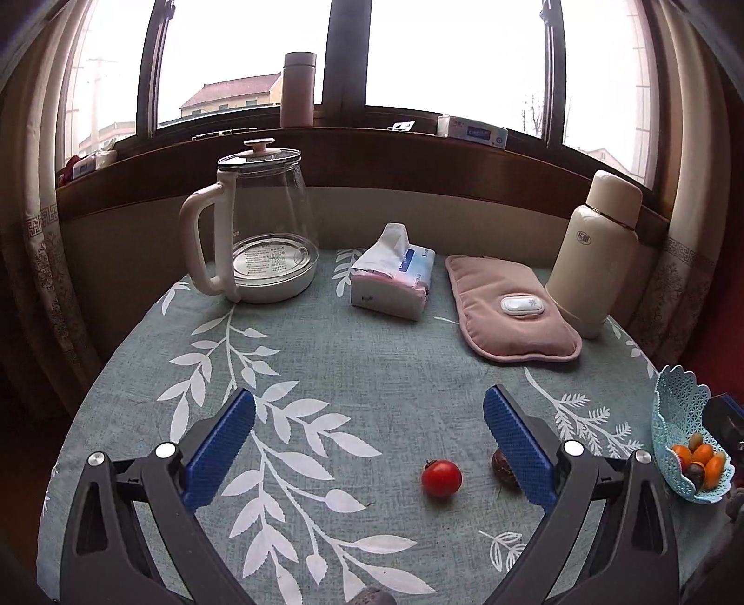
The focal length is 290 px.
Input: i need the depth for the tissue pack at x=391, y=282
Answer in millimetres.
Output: Roughly 337 mm from the viewpoint.
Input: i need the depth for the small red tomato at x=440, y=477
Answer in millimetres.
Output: Roughly 170 mm from the viewpoint.
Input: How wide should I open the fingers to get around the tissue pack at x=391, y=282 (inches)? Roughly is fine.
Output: It measures about 4 in.
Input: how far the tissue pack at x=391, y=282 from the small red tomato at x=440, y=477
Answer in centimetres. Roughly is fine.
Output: It's about 22 cm.
